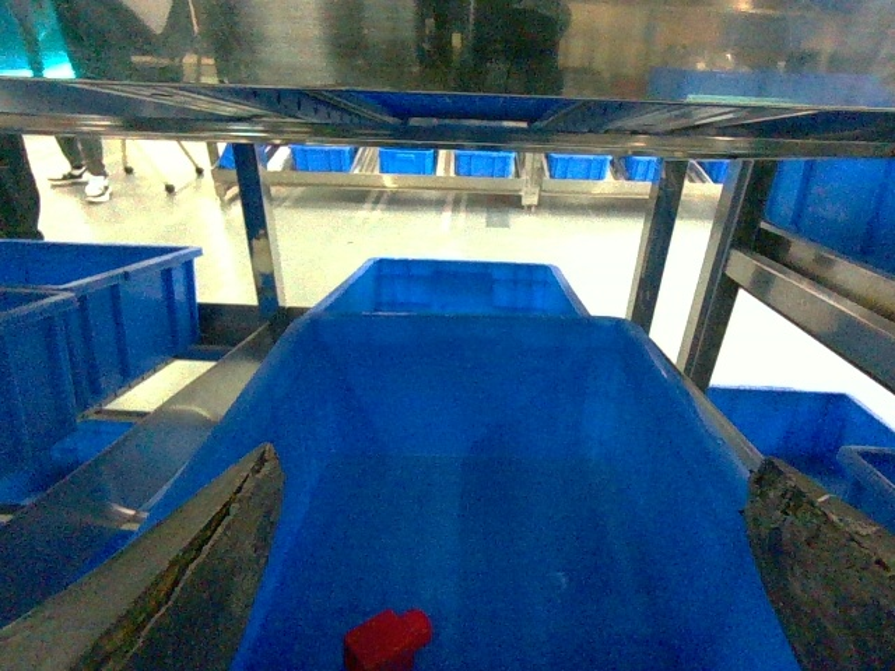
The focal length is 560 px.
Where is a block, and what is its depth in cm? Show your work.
Position in the image: (388, 639)
Endpoints: (344, 640), (430, 640)
Size in pixels = 430 − 344 = 86 px
True size ≈ 6.0 cm
Distance = focal length × true size ÷ size in pixels = 560 × 6.0 ÷ 86 = 39.1 cm
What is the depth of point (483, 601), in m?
0.45
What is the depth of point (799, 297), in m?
0.70
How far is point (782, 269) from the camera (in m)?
0.76
